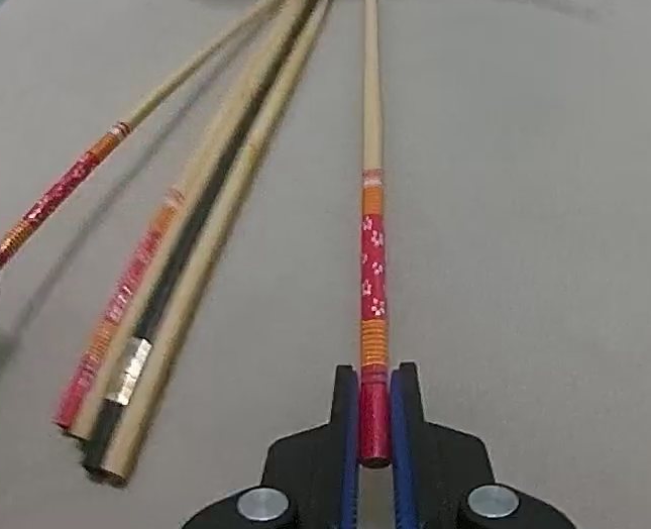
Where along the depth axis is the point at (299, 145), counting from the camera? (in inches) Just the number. 8.4
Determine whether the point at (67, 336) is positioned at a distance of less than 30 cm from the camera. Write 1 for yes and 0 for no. 1
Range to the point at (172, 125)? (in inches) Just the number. 9.3
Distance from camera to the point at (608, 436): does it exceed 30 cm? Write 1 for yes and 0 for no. 0
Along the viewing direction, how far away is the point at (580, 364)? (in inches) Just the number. 5.5
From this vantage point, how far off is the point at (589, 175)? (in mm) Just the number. 176
